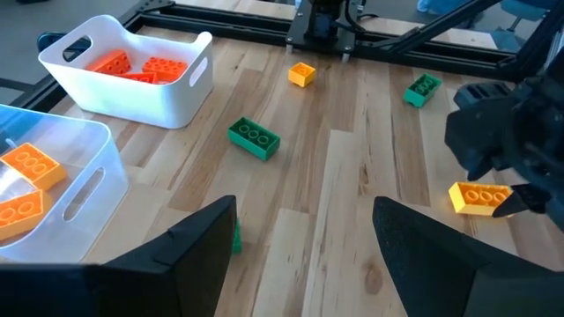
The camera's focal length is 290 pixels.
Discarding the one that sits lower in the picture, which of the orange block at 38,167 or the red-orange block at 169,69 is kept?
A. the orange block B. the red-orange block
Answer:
B.
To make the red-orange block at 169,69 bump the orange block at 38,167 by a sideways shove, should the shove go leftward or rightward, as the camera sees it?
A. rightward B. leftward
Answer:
B.
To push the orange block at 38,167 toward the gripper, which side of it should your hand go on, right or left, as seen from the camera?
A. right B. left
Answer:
B.
